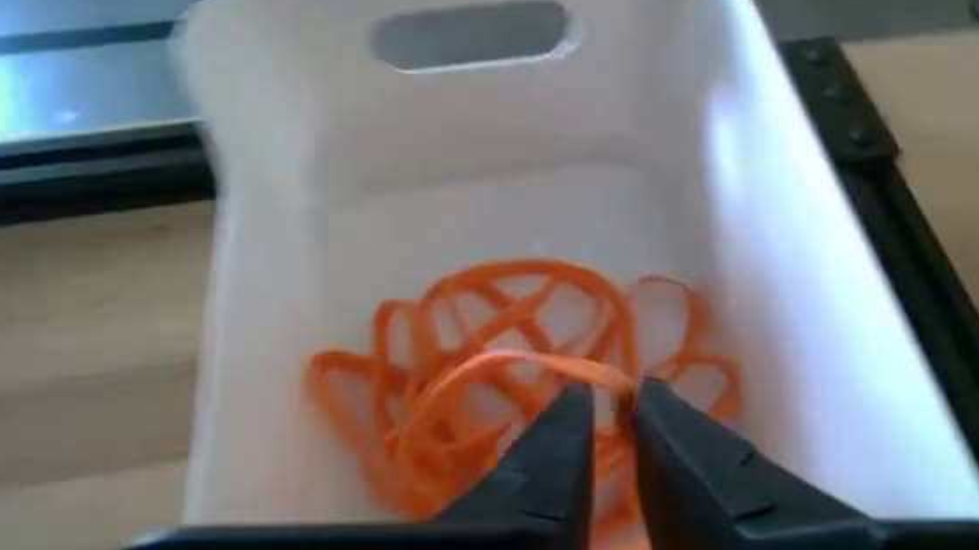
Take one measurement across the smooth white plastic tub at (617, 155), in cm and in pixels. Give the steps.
Physical size ≈ 14.4 cm
Edge pixels: (215, 256), (870, 252)
Size in the image = √((870 − 215)² + (256 − 252)²) = 655 px
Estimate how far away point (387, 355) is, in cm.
17.7
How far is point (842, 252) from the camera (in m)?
0.116
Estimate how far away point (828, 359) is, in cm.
12.7
